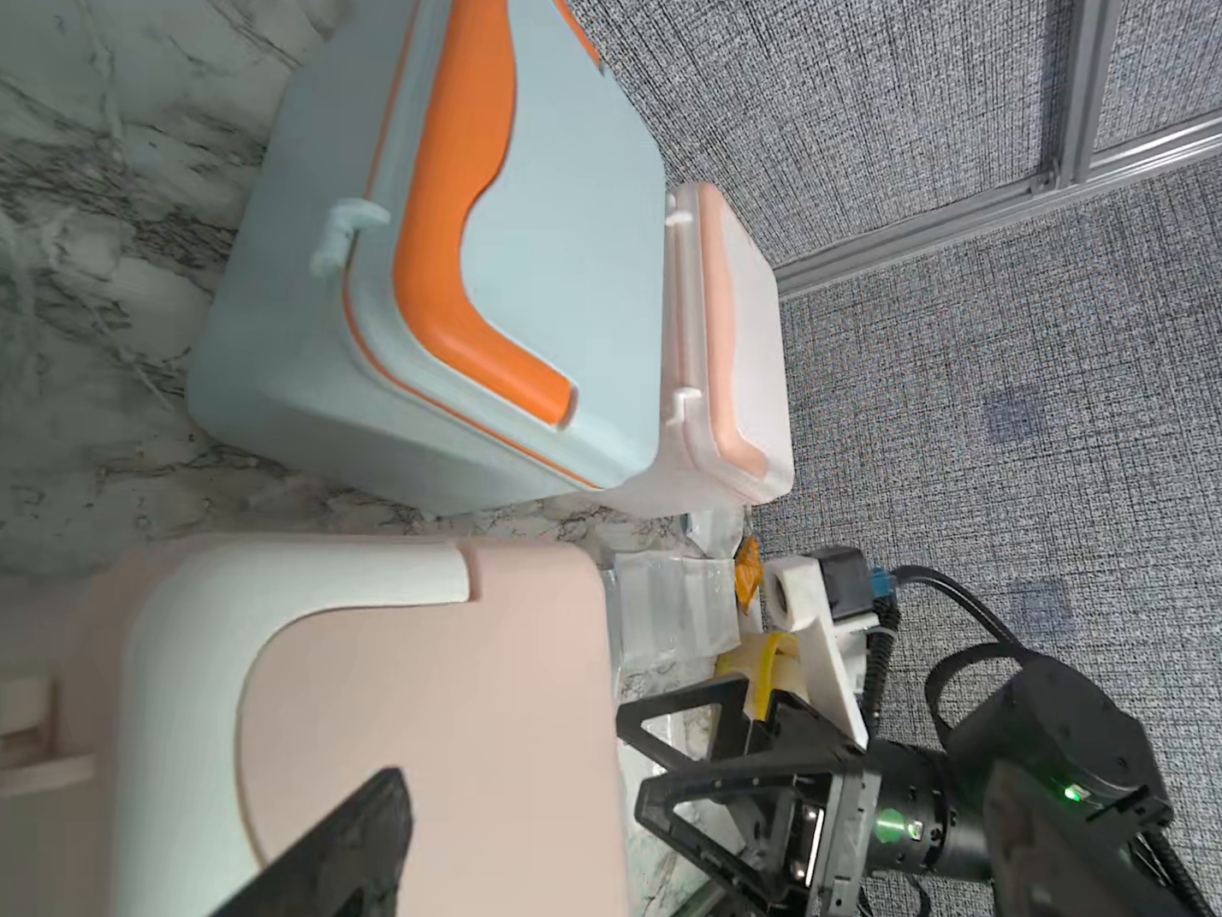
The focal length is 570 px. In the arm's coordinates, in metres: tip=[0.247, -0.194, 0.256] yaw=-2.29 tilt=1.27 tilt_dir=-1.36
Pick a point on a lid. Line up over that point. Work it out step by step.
Lid: pixel (732, 364)
Where the gripper would land: (301, 774)
Gap right in the picture ≈ 0.227 m
Gap up in the picture ≈ 0.231 m
Picture right, in the arm's axes = (cos(yaw), sin(yaw)) = (cos(-2.29), sin(-2.29)) = (-0.659, -0.752)
Picture up, in the arm's axes = (-sin(yaw), cos(yaw)) = (0.752, -0.659)
Move = gap right × picture right + gap up × picture up = 0.227 × (-0.659, -0.752) + 0.231 × (0.752, -0.659) = (0.024, -0.323) m
New position = tip + move = (0.247, -0.194) + (0.024, -0.323) = (0.271, -0.517) m
Length of the move = √(0.024² + (-0.323)²) = 0.324 m
Lined up already (within 0.02 m)? 0.324 ≥ 0.02, so no
